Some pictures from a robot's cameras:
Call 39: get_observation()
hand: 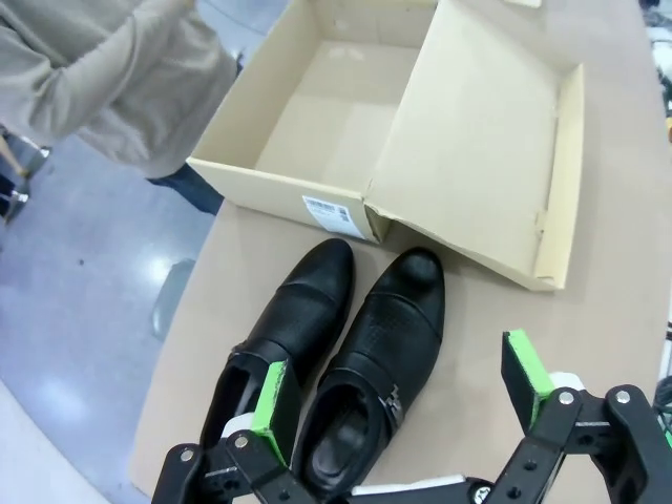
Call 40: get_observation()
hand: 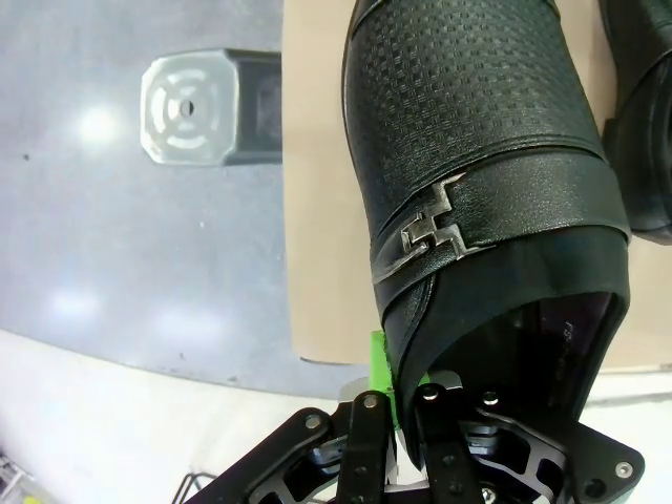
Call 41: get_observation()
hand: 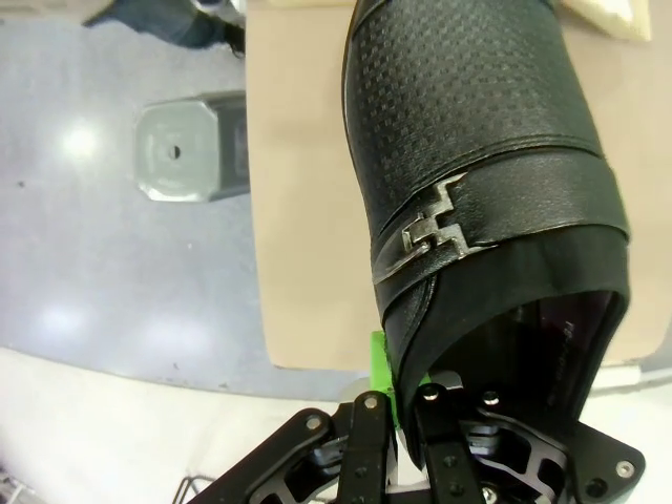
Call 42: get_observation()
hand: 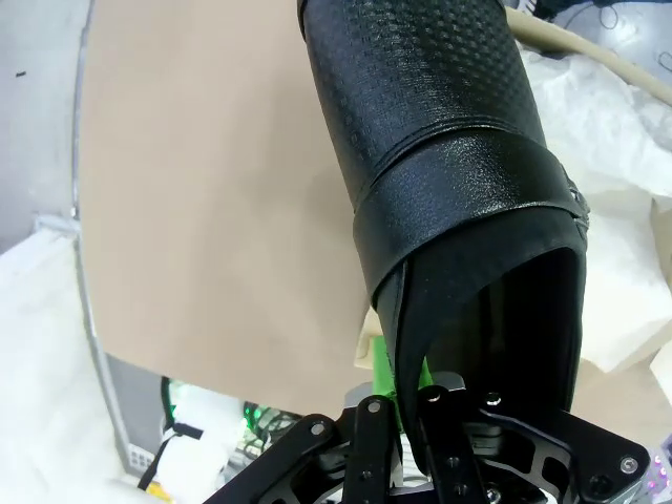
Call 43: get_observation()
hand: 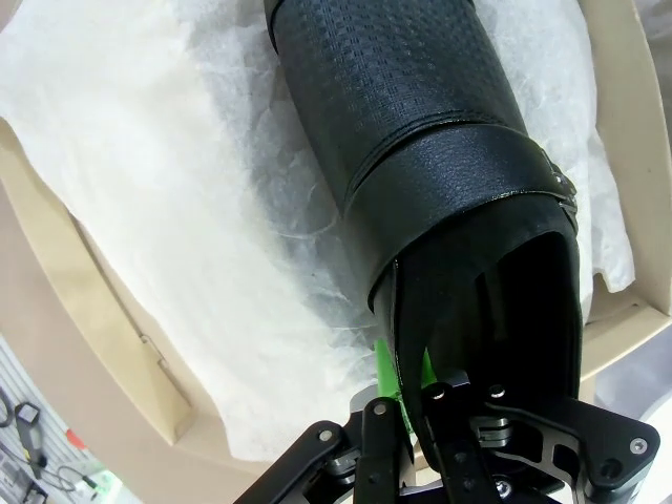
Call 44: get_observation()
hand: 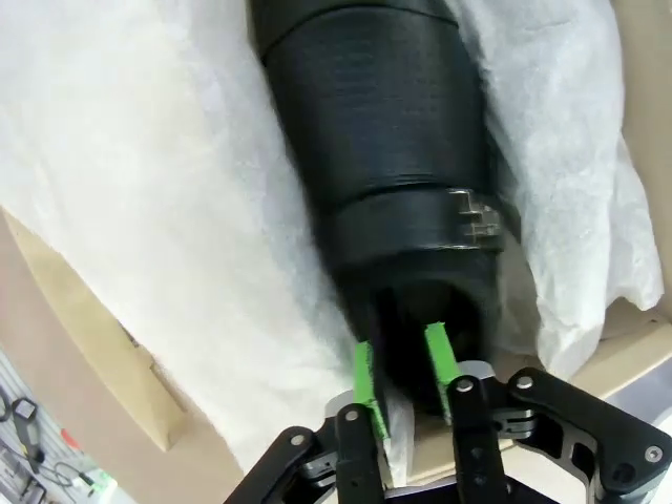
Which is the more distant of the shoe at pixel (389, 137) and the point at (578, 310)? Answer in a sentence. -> Of the two, the shoe at pixel (389, 137) and the point at (578, 310), the farther is the point at (578, 310).
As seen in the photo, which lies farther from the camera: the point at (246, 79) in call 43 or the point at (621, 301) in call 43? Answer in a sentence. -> Of the point at (246, 79) in call 43 and the point at (621, 301) in call 43, the more distant from the viewpoint is the point at (621, 301) in call 43.
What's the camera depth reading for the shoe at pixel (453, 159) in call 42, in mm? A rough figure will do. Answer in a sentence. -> The camera is separated from the shoe at pixel (453, 159) in call 42 by 88 millimeters.
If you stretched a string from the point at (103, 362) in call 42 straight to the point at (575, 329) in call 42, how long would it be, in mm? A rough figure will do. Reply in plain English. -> Straight-line distance, the point at (103, 362) in call 42 to the point at (575, 329) in call 42: 2374 millimeters.
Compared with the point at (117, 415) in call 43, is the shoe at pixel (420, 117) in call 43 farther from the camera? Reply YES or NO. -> NO
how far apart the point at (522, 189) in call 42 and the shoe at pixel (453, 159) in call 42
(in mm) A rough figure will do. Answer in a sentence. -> The direct distance between the point at (522, 189) in call 42 and the shoe at pixel (453, 159) in call 42 works out to 18 millimeters.
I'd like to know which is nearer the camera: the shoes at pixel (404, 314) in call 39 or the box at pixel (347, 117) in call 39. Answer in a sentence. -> Between the shoes at pixel (404, 314) in call 39 and the box at pixel (347, 117) in call 39, the one that comes first in depth is the shoes.
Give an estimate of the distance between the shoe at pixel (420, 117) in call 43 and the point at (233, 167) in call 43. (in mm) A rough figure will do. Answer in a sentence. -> As the crow flies, the shoe at pixel (420, 117) in call 43 to the point at (233, 167) in call 43 is 88 millimeters.
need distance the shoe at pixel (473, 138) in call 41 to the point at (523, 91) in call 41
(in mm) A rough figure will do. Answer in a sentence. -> Measured point to point, the shoe at pixel (473, 138) in call 41 and the point at (523, 91) in call 41 are 23 millimeters apart.
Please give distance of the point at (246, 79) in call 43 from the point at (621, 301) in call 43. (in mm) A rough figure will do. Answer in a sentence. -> A straight line from the point at (246, 79) in call 43 to the point at (621, 301) in call 43 would be 280 millimeters long.
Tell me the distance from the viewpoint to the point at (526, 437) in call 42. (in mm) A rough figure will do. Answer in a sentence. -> The z-distance from the camera to the point at (526, 437) in call 42 is 85 millimeters.
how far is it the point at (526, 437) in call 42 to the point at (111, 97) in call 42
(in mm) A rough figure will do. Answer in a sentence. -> Measured point to point, the point at (526, 437) in call 42 and the point at (111, 97) in call 42 are 507 millimeters apart.
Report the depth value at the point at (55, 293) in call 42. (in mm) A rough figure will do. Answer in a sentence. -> The camera sees the point at (55, 293) in call 42 at a depth of 1428 millimeters.
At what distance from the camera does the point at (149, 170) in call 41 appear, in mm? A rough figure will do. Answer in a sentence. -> The depth of the point at (149, 170) in call 41 is 900 millimeters.
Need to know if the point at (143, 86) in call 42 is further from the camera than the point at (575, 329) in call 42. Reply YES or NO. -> YES
